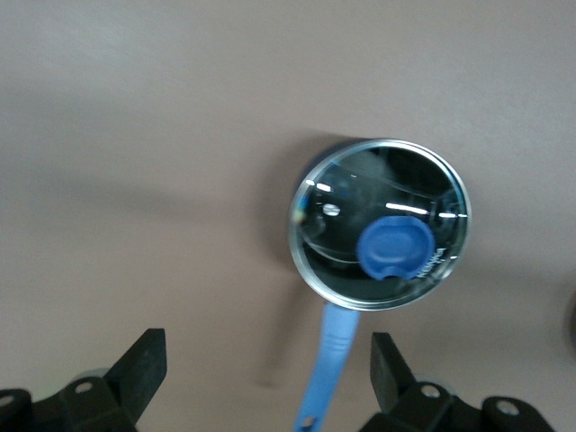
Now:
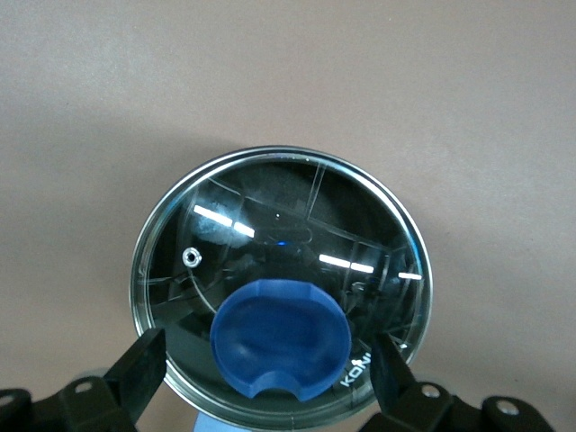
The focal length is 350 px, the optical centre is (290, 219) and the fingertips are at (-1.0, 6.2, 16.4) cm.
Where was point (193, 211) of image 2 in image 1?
[324, 183]
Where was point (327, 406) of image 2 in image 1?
[416, 288]
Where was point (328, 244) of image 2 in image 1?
[393, 196]
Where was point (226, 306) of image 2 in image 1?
[365, 233]
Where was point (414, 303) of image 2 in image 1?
[458, 226]
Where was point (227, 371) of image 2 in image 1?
[367, 268]
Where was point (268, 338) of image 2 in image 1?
[389, 248]
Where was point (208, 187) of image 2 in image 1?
[333, 167]
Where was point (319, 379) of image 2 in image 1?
[415, 267]
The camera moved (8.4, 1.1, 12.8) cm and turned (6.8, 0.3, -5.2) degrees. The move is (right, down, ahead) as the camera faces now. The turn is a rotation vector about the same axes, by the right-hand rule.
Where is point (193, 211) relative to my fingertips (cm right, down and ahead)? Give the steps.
Match in image 1: (324, 183)
Lens distortion: small
Corrected for the turn = (324, 183) rotated by (-6.8, -0.3, 5.2) degrees = (323, 228)
Shift in x = 323 - 193 = 130 px
Pixels from centre = 323 - 290 = 33 px
Depth = (focal length · move right - pixels from centre · move ahead) / shift = (350 · 8.4 - 33 · 12.8) / 130 = (2940 - 422.4) / 130 = 2517.6 / 130 = 19.4 cm
Right of the camera = (x - centre x) · depth / focal length = (193 - 290) · 19.4 / 350 = -5.4 cm
Down from the camera = (y - centre y) · depth / focal length = (211 - 219) · 19.4 / 350 = -0.4 cm
From the fingertips = (right, down, depth) - fingertips = (-5.4, -0.4, 19.4) - (-1.0, 6.2, 16.4) = (-4.4, -6.6, 3.0) cm
Would the fingertips close on that exact spot? no
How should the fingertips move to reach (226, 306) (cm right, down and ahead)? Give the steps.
Match in image 1: (365, 233)
Lens distortion: small
Corrected for the turn = (365, 233) rotated by (-6.8, -0.3, 5.2) degrees = (361, 282)
Shift in x = 361 - 226 = 135 px
Pixels from centre = 361 - 290 = 71 px
Depth = (focal length · move right - pixels from centre · move ahead) / shift = (350 · 8.4 - 71 · 12.8) / 135 = (2940 - 908.8) / 135 = 2031.2 / 135 = 15.0 cm
Right of the camera = (x - centre x) · depth / focal length = (226 - 290) · 15.0 / 350 = -2.7 cm
Down from the camera = (y - centre y) · depth / focal length = (306 - 219) · 15.0 / 350 = 3.7 cm
From the fingertips = (right, down, depth) - fingertips = (-2.7, 3.7, 15.0) - (-1.0, 6.2, 16.4) = (-1.7, -2.5, -1.4) cm
Would the fingertips close on that exact spot? no
